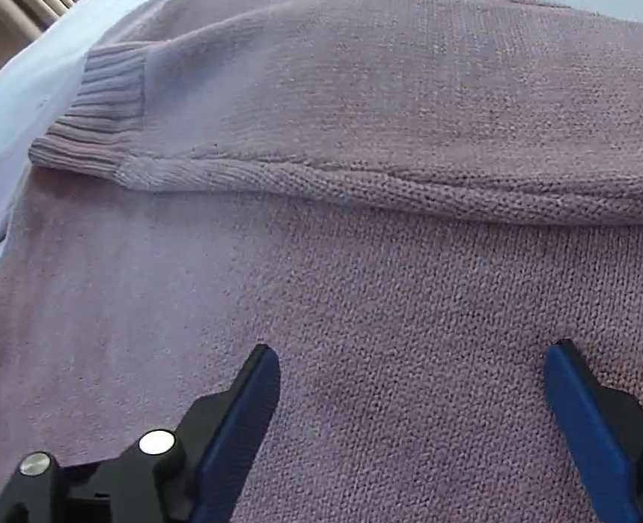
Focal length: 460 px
1. the sweater located at 448,354 vs point 626,422, which is further away
1: the sweater located at 448,354
2: point 626,422
1
2. Which is the more faraway one, point 297,384 or point 174,127?
1: point 297,384
2: point 174,127
2
3. Roughly how much farther back than point 524,392 is point 490,147?
1: 0.051 m
2: 0.095 m
3: 0.177 m
4: 0.028 m
4
4. How far away does point 147,182 sit from the point where this was shot?
1: 0.126 m
2: 0.197 m
2
5. Along the viewing direction, how far away is point 269,336?
1: 0.057 m
2: 0.142 m
3: 0.090 m
2
